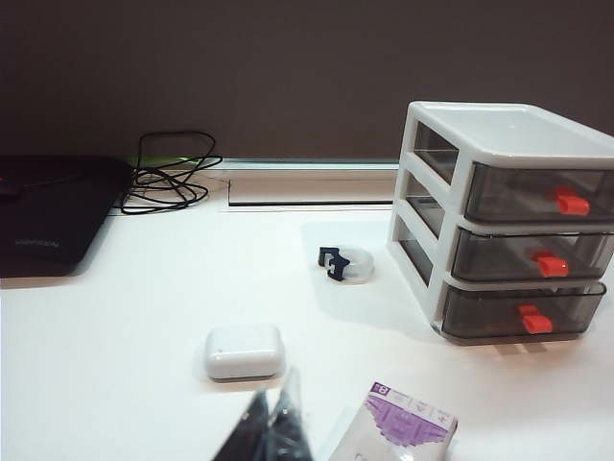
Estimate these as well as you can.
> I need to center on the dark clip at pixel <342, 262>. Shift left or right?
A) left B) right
B) right
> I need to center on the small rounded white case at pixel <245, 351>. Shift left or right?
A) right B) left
B) left
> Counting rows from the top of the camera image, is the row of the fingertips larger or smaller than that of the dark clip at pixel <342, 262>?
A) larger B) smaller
A) larger
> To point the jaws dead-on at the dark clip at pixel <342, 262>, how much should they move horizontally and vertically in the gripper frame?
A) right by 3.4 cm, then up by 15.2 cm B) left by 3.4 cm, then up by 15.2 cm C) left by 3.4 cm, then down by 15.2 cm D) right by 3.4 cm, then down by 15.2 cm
D) right by 3.4 cm, then down by 15.2 cm
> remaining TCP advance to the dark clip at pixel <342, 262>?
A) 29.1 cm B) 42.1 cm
A) 29.1 cm
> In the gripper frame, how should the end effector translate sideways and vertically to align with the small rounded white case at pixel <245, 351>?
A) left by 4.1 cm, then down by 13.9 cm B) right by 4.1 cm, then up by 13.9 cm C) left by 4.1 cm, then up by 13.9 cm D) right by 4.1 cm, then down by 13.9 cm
A) left by 4.1 cm, then down by 13.9 cm
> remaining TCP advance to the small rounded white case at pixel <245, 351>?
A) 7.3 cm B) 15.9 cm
B) 15.9 cm
